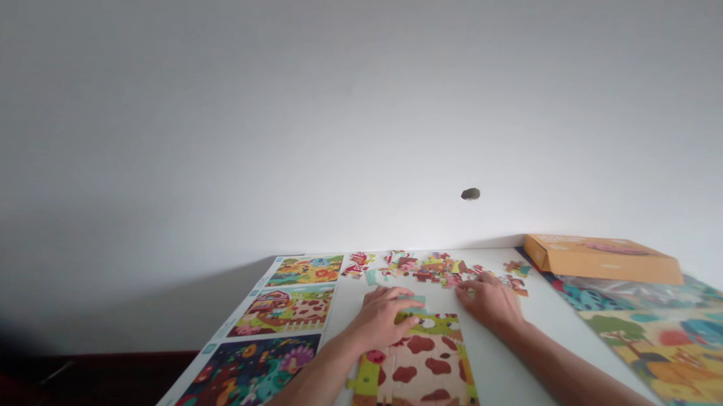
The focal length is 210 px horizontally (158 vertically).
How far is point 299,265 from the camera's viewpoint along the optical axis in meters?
0.547

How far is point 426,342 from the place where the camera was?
0.295 m

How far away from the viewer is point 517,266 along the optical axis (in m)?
0.420

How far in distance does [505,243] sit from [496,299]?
0.270 m

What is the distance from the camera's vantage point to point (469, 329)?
30.2cm

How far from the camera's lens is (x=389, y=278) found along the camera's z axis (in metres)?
0.450

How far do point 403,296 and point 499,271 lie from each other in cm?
23.6

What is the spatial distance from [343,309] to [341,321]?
1.07 inches

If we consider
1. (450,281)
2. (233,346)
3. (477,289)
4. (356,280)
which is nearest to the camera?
(477,289)

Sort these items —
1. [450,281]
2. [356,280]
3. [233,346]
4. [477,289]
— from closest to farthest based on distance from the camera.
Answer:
[477,289]
[233,346]
[450,281]
[356,280]

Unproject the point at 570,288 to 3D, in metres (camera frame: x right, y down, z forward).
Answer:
(0.413, 0.227, 0.332)

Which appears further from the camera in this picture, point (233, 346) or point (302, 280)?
point (302, 280)

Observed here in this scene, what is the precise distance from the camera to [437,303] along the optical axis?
0.361 m

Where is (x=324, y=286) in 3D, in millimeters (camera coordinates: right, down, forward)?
(-76, 237, 457)

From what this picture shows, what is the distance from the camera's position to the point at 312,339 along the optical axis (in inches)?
13.46

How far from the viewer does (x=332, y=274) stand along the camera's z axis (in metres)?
0.493

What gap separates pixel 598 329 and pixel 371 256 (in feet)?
1.500

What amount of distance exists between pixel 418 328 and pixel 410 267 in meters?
0.168

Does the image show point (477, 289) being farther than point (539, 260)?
No

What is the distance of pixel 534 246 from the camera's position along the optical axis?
412 mm

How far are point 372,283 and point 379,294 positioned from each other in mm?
69

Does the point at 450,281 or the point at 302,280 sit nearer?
the point at 450,281

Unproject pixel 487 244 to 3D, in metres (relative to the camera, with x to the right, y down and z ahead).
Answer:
(0.340, 0.149, 0.498)
